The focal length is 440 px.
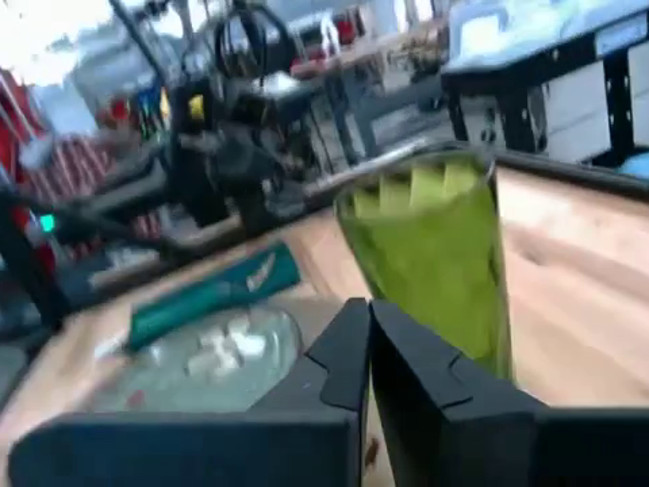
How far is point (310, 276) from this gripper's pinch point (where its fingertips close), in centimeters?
44.3

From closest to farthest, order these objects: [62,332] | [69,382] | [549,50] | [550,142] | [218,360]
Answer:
1. [218,360]
2. [69,382]
3. [62,332]
4. [549,50]
5. [550,142]

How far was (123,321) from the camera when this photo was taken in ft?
2.101

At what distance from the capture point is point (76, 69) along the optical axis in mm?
2440

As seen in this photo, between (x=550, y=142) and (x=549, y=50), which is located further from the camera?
(x=550, y=142)

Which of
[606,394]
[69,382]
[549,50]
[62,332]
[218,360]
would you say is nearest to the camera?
[606,394]

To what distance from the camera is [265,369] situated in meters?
0.385

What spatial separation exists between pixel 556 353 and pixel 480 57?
4.741 ft

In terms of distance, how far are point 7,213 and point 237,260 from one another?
0.361m

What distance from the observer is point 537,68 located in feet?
4.513

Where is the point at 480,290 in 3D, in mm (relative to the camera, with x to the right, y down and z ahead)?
(80, 24, 224)

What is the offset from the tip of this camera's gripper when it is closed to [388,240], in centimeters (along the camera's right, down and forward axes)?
(1.9, -2.0, 10.4)

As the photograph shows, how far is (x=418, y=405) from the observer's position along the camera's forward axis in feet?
0.221

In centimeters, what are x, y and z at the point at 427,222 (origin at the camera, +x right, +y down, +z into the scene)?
(4.8, -1.0, 20.5)

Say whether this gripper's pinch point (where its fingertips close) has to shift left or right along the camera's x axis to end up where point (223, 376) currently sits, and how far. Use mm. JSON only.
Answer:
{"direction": "left", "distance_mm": 104}

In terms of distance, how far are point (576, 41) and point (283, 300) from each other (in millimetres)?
1402

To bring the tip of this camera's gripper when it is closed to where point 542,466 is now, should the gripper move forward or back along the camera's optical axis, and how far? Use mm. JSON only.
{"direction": "back", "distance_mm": 72}

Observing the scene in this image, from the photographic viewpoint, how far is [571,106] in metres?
2.547

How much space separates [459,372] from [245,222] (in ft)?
2.325

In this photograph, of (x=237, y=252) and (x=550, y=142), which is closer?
(x=237, y=252)

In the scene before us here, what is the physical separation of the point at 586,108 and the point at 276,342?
2.785 meters

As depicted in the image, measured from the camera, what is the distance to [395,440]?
0.267 feet

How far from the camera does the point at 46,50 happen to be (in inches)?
92.46

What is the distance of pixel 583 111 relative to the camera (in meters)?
2.542

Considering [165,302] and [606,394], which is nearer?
[606,394]

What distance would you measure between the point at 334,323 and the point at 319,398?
3.0 centimetres

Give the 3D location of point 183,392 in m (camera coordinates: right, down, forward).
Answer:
(-0.128, 0.136, 0.400)
